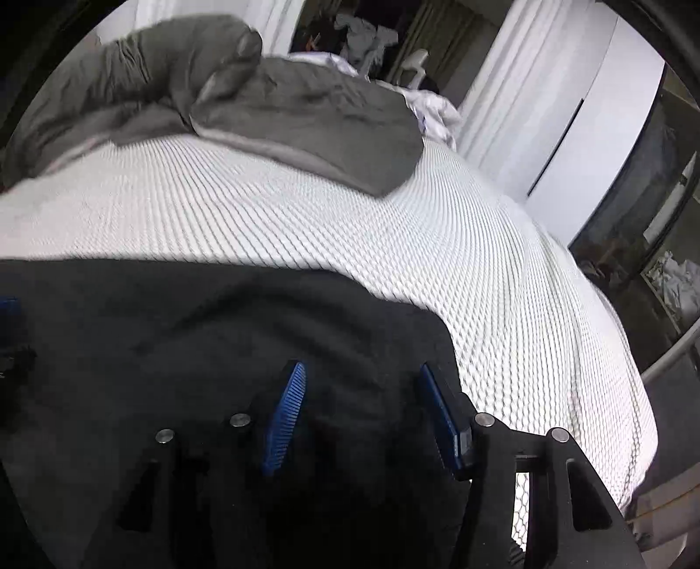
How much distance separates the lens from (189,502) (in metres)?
0.04

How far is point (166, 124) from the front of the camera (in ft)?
1.21

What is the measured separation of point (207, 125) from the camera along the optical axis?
0.38 m

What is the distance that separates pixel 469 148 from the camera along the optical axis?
1490 mm

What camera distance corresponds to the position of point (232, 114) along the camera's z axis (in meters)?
0.40

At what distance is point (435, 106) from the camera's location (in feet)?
3.34

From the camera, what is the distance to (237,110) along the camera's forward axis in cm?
41.0

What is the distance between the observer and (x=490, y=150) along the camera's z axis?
1479mm
